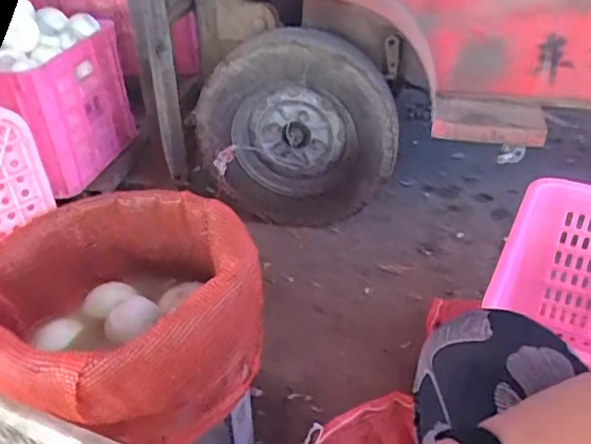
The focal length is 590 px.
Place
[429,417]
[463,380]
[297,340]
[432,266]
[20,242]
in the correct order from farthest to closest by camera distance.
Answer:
[432,266], [297,340], [20,242], [429,417], [463,380]

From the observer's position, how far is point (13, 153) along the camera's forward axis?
2.283 feet

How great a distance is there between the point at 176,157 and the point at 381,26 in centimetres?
52.5

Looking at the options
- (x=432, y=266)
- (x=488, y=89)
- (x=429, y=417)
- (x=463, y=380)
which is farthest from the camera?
(x=488, y=89)

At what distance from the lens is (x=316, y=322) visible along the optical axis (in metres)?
1.16

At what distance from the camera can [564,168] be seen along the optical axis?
245.1cm

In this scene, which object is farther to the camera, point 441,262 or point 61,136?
point 441,262

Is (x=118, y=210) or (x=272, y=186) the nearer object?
(x=118, y=210)

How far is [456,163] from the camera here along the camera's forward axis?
6.868 ft

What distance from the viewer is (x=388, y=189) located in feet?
5.70

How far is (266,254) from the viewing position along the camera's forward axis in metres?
1.33

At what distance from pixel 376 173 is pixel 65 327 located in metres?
0.84

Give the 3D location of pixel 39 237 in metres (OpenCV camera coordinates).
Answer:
(-0.318, 0.019, 0.738)

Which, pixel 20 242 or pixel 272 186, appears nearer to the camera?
pixel 20 242

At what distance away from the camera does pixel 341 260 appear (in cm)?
136.3

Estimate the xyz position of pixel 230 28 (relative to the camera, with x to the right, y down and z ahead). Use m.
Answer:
(-0.128, -0.382, 1.174)

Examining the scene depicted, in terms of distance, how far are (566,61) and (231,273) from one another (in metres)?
1.64

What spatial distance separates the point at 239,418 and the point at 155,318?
0.17m

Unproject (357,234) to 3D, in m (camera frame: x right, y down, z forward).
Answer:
(0.149, 0.029, 1.435)

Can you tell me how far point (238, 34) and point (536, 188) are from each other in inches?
24.80

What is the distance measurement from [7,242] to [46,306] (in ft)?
0.35

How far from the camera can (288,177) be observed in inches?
54.56

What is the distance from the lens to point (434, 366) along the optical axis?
44.2cm
